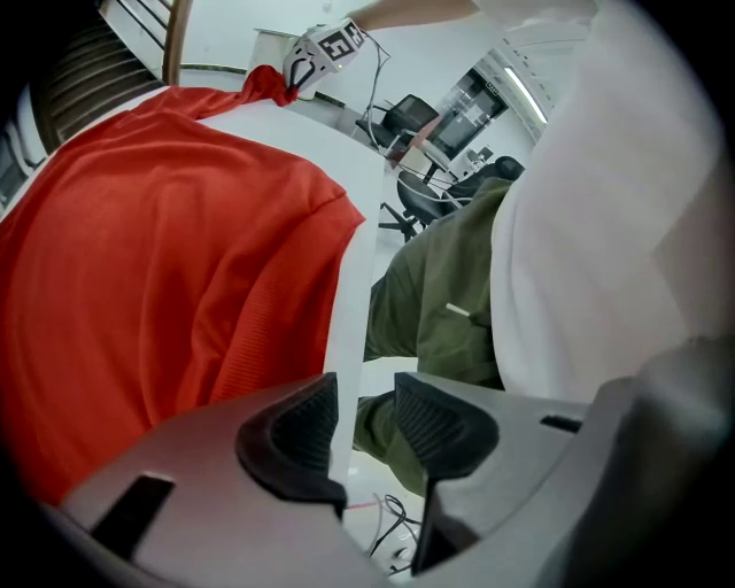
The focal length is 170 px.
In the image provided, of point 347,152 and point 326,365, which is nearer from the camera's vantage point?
point 326,365

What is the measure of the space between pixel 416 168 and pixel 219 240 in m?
2.710

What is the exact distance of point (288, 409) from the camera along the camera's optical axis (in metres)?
0.054

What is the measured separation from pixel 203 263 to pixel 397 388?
5.83 inches

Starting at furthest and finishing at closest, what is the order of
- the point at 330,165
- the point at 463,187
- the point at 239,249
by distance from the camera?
the point at 463,187 > the point at 330,165 > the point at 239,249

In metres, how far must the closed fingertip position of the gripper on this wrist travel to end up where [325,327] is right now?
0.049

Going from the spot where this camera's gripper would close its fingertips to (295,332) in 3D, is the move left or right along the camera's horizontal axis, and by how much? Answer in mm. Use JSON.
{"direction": "left", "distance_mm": 56}

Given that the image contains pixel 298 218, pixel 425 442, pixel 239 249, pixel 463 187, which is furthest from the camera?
pixel 463 187

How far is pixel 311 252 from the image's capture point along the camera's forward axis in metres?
0.130

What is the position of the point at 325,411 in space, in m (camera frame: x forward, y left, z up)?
(0.078, 0.020, -0.063)

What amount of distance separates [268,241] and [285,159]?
0.108 m

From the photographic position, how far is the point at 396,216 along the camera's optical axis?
140.0cm

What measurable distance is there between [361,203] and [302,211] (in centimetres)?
10.4

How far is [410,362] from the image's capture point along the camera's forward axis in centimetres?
110.6

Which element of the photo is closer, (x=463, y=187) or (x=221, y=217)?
(x=221, y=217)

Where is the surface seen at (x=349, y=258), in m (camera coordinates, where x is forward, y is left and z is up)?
(0.168, 0.015, 0.032)

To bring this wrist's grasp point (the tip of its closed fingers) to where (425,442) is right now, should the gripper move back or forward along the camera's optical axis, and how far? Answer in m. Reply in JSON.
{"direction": "back", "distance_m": 0.042}

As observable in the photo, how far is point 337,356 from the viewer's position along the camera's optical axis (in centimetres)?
12.7

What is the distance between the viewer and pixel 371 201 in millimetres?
225

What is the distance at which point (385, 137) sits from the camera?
4.697ft

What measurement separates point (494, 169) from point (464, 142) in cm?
387.4

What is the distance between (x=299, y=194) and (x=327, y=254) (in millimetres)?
61

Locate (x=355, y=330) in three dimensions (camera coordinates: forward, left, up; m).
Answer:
(0.143, 0.008, -0.033)

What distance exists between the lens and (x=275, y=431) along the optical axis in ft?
0.155

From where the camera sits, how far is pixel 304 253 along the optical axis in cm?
12.7

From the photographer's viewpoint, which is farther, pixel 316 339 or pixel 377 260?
pixel 377 260

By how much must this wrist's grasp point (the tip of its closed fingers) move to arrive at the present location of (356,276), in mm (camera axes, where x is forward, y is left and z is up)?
(55, 16, 68)
